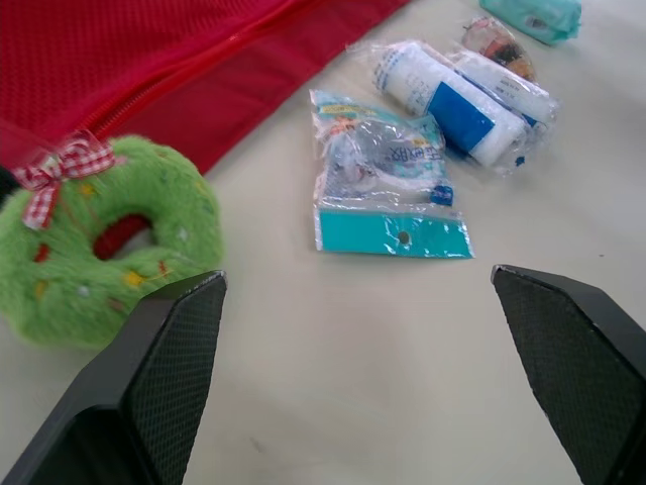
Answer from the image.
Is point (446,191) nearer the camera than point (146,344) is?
No.

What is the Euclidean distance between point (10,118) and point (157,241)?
76 millimeters.

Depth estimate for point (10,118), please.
143 millimeters.

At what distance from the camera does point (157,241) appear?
130 millimeters.

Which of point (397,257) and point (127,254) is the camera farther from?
Point (397,257).

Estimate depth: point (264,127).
201 millimeters.

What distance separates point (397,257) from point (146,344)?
135 millimeters.

